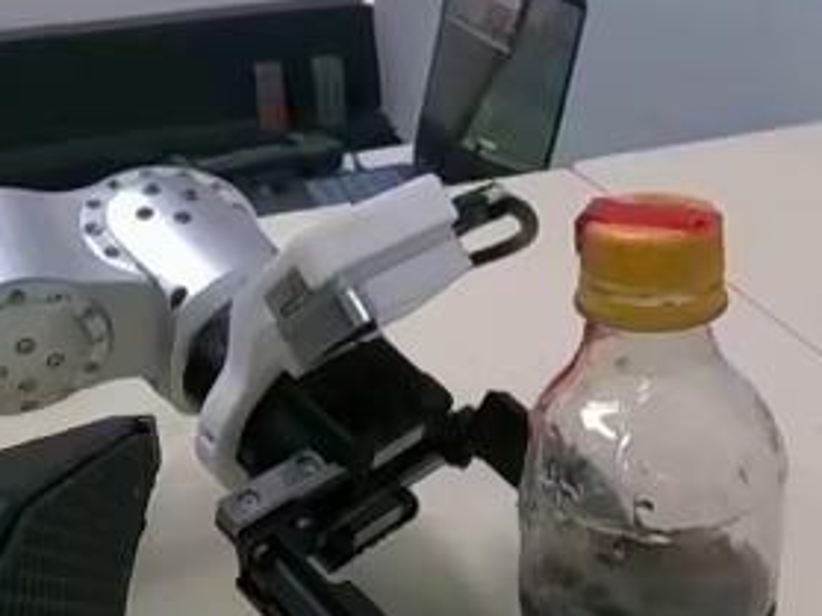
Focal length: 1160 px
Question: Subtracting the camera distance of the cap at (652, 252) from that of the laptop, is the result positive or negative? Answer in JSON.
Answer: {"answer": "positive"}

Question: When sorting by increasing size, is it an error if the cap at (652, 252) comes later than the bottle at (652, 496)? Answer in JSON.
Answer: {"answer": "yes"}

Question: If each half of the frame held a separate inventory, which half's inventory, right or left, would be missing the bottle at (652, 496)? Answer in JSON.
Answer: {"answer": "left"}

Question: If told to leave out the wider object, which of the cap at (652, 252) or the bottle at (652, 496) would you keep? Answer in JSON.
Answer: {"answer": "the cap"}

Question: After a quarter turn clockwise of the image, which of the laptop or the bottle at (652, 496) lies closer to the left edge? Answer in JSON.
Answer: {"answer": "the bottle"}

